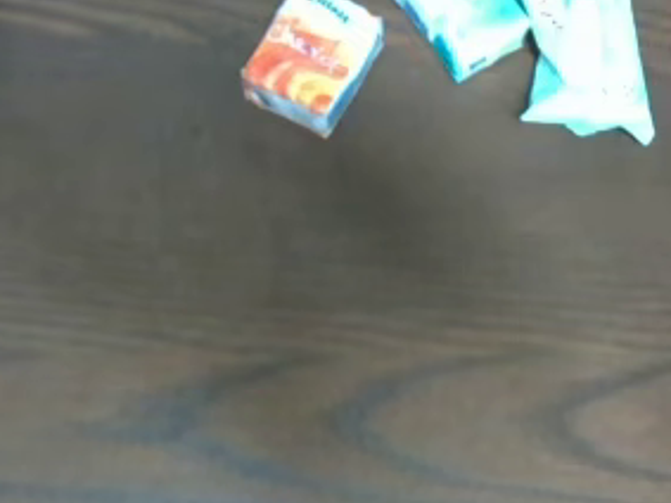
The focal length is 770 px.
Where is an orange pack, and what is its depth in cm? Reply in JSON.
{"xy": [318, 48], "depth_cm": 41.8}
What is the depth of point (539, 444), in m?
0.424
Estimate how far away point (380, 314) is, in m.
0.422
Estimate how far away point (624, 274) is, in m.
0.454
